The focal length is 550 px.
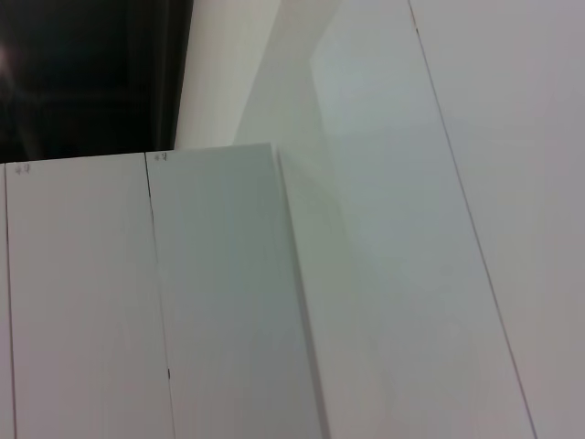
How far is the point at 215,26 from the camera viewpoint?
236.0 centimetres

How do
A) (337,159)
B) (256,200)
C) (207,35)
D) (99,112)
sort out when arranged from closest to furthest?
(337,159) → (256,200) → (207,35) → (99,112)

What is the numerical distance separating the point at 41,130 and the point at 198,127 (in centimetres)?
212.4

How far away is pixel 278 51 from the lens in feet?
5.153

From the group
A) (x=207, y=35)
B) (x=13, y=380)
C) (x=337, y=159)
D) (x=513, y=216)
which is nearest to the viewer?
(x=513, y=216)

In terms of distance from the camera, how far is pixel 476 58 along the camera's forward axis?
71.1 centimetres

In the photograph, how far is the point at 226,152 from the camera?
5.478 ft

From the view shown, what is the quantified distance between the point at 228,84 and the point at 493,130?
5.374ft

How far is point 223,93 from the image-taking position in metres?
2.311

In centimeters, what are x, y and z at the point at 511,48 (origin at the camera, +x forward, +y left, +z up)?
(65.3, -24.9, 20.3)

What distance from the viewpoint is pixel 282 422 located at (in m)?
1.435

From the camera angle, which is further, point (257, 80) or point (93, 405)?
point (257, 80)

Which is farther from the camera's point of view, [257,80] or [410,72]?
[257,80]

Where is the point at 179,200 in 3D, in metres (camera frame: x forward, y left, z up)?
(1.592, 0.342, 0.061)

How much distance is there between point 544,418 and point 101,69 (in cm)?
424.2

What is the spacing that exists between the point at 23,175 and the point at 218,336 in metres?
0.702

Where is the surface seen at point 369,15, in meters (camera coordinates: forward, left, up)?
(0.965, -0.123, 0.358)

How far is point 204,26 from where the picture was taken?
258.5 centimetres

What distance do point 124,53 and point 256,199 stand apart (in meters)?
3.060

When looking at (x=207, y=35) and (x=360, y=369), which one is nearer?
(x=360, y=369)

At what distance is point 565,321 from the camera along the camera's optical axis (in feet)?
2.011

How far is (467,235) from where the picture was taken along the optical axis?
2.492 feet

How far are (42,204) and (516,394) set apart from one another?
130.3 cm
